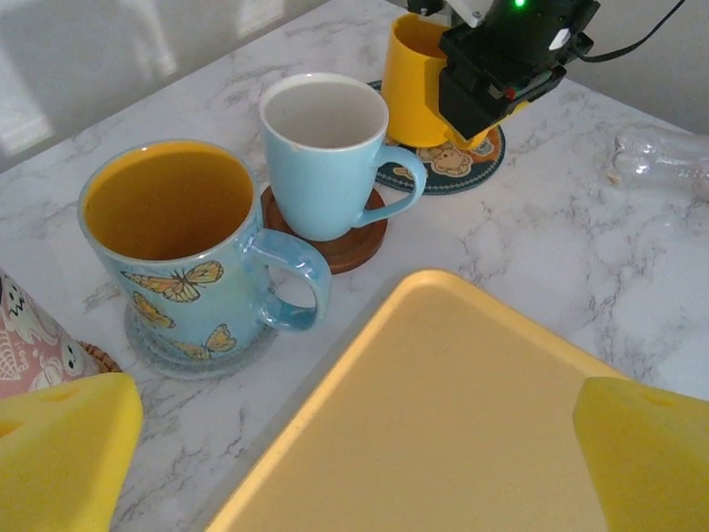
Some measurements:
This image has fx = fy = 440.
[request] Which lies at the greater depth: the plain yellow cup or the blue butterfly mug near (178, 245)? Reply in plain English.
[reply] That would be the plain yellow cup.
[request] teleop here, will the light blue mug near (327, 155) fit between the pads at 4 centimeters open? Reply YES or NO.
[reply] NO
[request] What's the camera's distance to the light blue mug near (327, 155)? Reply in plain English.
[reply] Its depth is about 25.7 centimeters.
